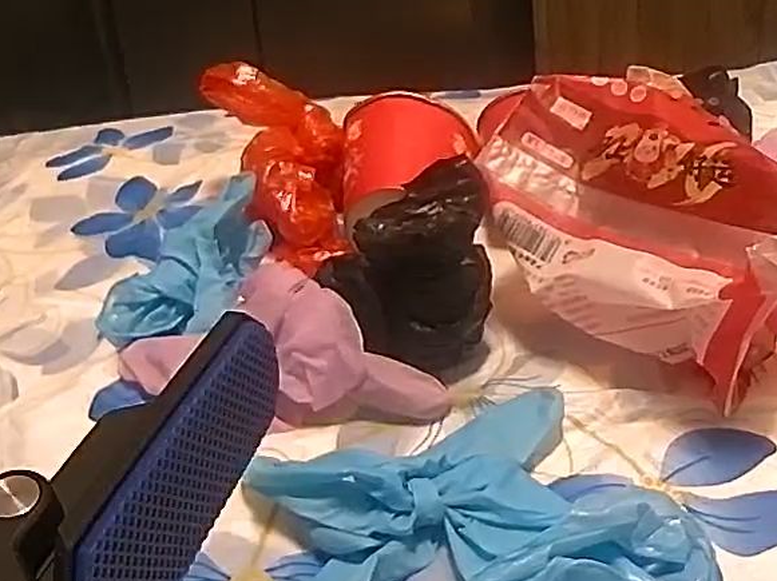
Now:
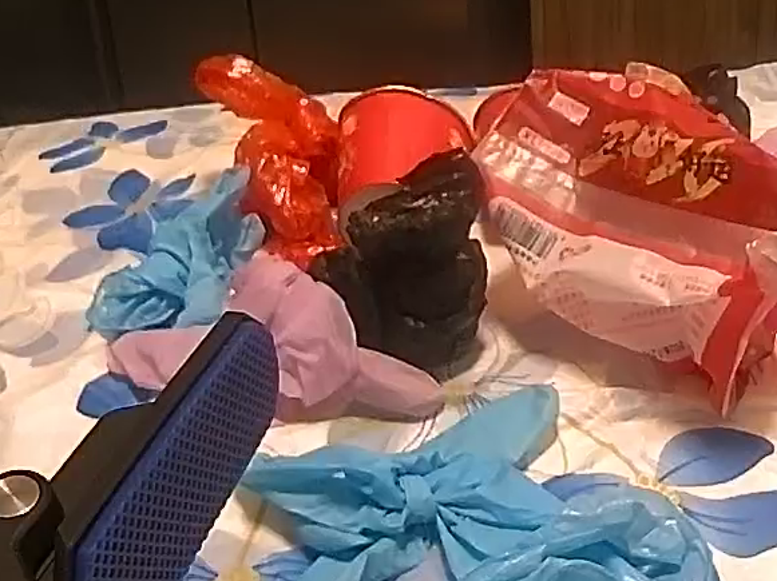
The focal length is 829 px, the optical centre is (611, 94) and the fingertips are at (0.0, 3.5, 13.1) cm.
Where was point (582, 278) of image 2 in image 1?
[586, 281]
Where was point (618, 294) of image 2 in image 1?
[622, 297]
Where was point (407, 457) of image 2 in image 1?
[415, 460]
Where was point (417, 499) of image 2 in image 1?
[425, 501]
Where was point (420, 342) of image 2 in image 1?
[426, 346]
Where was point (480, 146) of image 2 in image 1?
[484, 151]
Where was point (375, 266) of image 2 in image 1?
[381, 271]
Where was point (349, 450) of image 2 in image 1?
[358, 454]
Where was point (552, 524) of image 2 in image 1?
[560, 524]
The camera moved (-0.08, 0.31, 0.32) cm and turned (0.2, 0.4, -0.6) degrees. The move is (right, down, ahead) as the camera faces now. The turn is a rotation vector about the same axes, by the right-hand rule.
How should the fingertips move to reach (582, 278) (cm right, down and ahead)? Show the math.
Match in image 1: (586, 281)
Lens distortion: small
With the camera's turn undone = (586, 281) rotated by (-0.2, -0.4, 0.6) degrees = (578, 284)
Parallax in y = 284 - 278 = 6 px, too small to triangulate
Depth ≈ 31.5 cm
Right of the camera = (x - centre x) × depth / focal length = (582 - 611) × 31.5 / 829 = -1.1 cm
Down from the camera = (y - centre y) × depth / focal length = (278 - 94) × 31.5 / 829 = 7.0 cm
From the fingertips = (right, down, depth) - fingertips = (-1.1, 7.0, 31.5) - (0.0, 3.5, 13.1) = (-1.1, 3.5, 18.4) cm
If I closed now, would that point be between the fingertips? no
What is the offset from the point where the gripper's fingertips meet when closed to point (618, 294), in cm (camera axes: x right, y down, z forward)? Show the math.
Match in image 1: (622, 297)
Lens distortion: small
With the camera's turn undone = (622, 297) rotated by (-0.2, -0.4, 0.6) degrees = (614, 300)
Parallax in y = 300 - 294 = 6 px, too small to triangulate
Depth ≈ 30.6 cm
Right of the camera ≈ 0.3 cm
Down from the camera ≈ 7.6 cm
From the fingertips = (right, down, depth) - fingertips = (0.3, 7.6, 30.6) - (0.0, 3.5, 13.1) = (0.3, 4.1, 17.5) cm
If I closed now, would that point be between the fingertips? no
